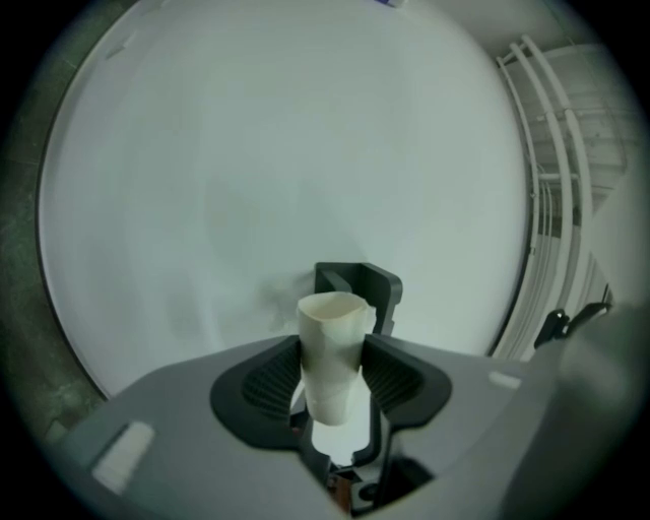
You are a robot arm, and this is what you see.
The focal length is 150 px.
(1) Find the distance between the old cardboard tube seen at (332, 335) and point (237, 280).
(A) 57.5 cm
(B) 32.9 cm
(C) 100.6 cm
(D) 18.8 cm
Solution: (D) 18.8 cm
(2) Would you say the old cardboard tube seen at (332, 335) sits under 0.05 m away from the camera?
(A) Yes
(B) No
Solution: (B) No
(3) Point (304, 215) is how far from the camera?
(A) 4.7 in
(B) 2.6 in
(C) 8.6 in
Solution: (C) 8.6 in
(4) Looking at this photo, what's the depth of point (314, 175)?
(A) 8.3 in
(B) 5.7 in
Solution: (A) 8.3 in
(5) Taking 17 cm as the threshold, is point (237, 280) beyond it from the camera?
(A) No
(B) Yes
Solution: (B) Yes
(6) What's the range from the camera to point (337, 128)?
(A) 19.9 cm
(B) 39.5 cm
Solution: (A) 19.9 cm
